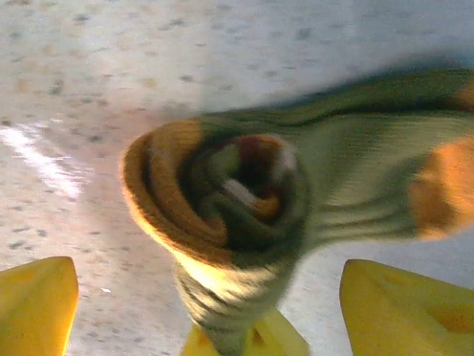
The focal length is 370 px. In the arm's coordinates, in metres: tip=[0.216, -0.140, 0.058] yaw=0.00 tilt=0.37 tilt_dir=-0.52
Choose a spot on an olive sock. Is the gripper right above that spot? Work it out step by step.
Olive sock: pixel (231, 201)
Spot straight below the gripper: (205, 273)
Error right in the picture ≈ 0.012 m
Error up in the picture ≈ 0.008 m
Picture right, in the arm's axes = (cos(yaw), sin(yaw)) = (cos(0.00), sin(0.00)) = (1.000, 0.000)
Picture up, in the arm's axes = (-sin(yaw), cos(yaw)) = (0.000, 1.000)
Move = error right × picture right + error up × picture up = 0.012 × (1.000, 0.000) + 0.008 × (0.000, 1.000) = (0.012, 0.008) m
Goal = tip + move = (0.216, -0.140) + (0.012, 0.008) = (0.228, -0.132) m
Length of the move = √(0.012² + 0.008²) = 0.014 m
Lined up (within 0.02 m)? 0.014 < 0.02, so yes
